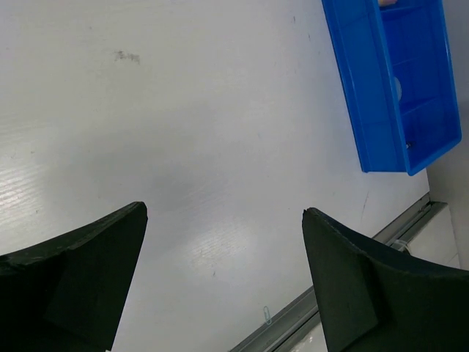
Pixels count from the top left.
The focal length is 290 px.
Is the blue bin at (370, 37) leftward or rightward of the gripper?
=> Right
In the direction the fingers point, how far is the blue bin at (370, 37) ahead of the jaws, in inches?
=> 13.6 inches
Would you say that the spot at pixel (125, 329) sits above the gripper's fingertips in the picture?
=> No
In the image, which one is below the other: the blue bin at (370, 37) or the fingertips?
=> The fingertips
